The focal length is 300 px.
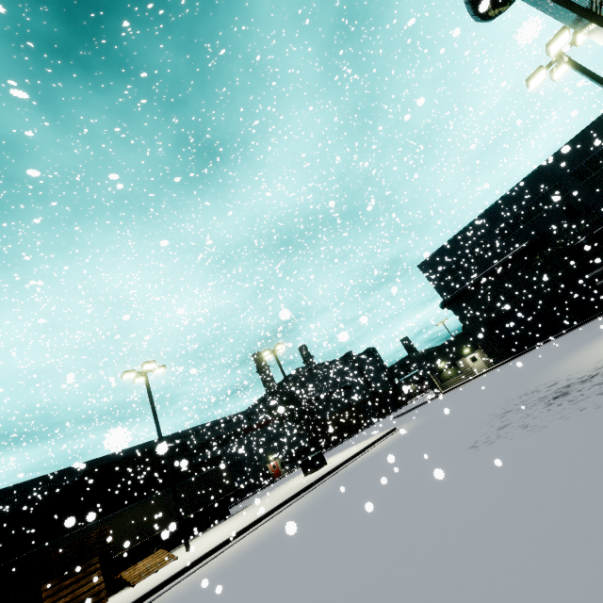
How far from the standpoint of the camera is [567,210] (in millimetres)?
30031

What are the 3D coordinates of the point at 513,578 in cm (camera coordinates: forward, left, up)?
(269, -190, -248)

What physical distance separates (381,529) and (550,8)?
58.8ft

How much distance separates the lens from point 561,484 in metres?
3.77

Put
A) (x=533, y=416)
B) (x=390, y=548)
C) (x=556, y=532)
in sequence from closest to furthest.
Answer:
(x=556, y=532) < (x=390, y=548) < (x=533, y=416)

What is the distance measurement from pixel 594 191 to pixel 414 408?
2932 cm

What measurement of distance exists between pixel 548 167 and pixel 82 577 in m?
46.9

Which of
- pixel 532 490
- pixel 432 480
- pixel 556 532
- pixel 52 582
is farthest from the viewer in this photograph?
pixel 52 582

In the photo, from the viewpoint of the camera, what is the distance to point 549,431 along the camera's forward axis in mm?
5801

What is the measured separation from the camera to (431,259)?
129ft

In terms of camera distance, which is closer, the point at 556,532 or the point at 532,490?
the point at 556,532

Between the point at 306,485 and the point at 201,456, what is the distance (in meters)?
30.5

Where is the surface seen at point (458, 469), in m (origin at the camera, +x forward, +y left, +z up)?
(6.45, -3.36, -3.60)

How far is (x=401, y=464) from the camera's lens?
996 cm

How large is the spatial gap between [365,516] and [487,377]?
25.6m

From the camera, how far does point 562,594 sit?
2289 millimetres

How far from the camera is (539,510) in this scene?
11.5 feet

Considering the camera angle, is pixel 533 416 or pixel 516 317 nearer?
pixel 533 416

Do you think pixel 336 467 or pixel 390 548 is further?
pixel 336 467

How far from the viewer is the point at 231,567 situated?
27.9ft

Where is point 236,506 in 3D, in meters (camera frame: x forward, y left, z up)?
(35.09, 7.51, -23.85)

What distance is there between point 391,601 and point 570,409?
583cm

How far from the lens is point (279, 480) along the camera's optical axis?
4200 centimetres
